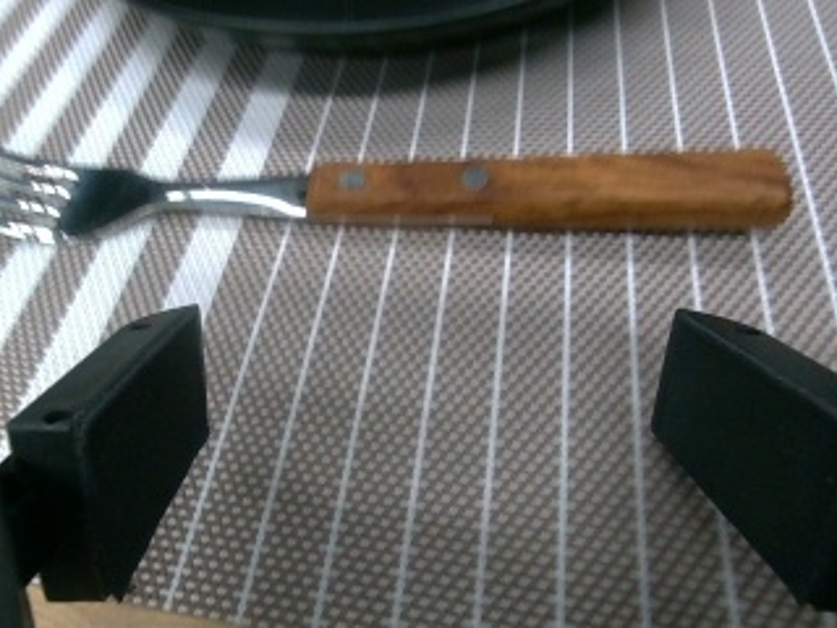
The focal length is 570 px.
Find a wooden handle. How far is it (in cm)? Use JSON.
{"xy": [676, 189], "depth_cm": 11.4}
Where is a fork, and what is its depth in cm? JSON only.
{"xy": [45, 202], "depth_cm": 14.7}
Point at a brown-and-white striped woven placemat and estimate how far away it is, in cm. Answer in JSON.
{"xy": [438, 485], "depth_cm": 10.2}
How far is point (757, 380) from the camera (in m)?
0.069
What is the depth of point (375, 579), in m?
0.095
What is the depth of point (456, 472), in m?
0.103
